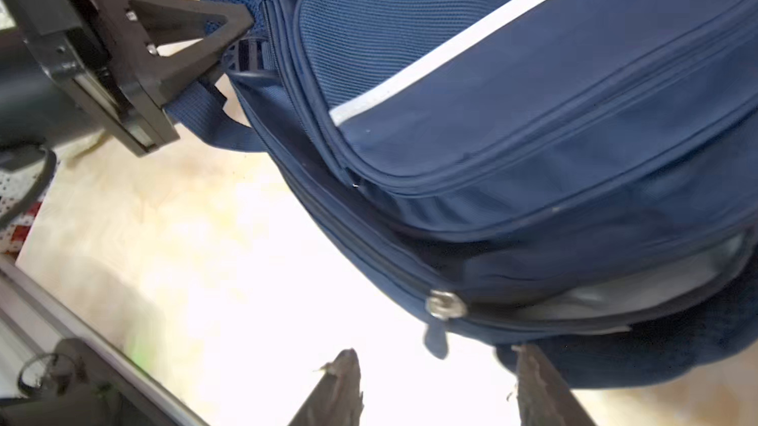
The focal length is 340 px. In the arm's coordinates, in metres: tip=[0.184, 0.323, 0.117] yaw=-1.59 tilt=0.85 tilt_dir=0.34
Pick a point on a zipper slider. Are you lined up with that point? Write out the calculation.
Zipper slider: at (446, 305)
Spot straight below the gripper: (504, 344)
Gap right in the image ≈ -0.006 m
Gap up in the image ≈ 0.018 m
Image right, in the arm's axes = (cos(yaw), sin(yaw)) = (cos(-1.59), sin(-1.59)) = (-0.019, -1.000)
Image up, in the arm's axes = (-sin(yaw), cos(yaw)) = (1.000, -0.019)
Move = gap right × image right + gap up × image up = -0.006 × (-0.019, -1.000) + 0.018 × (1.000, -0.019) = (0.018, 0.006) m
Target = tip + move = (0.184, 0.323) + (0.018, 0.006) = (0.202, 0.329) m
Distance to move = √(0.018² + 0.006²) = 0.019 m
Lined up (within 0.02 m)? 0.019 < 0.02, so yes
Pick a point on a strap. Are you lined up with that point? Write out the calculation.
Strap: at (196, 109)
Spot straight below the gripper: (504, 344)
Gap right in the image ≈ -0.165 m
Gap up in the image ≈ 0.124 m
Image right, in the arm's axes = (cos(yaw), sin(yaw)) = (cos(-1.59), sin(-1.59)) = (-0.019, -1.000)
Image up, in the arm's axes = (-sin(yaw), cos(yaw)) = (1.000, -0.019)
Move = gap right × image right + gap up × image up = -0.165 × (-0.019, -1.000) + 0.124 × (1.000, -0.019) = (0.127, 0.163) m
Target = tip + move = (0.184, 0.323) + (0.127, 0.163) = (0.311, 0.486) m
Distance to move = √(0.127² + 0.163²) = 0.207 m
Lined up (within 0.02 m)? 0.207 ≥ 0.02, so no
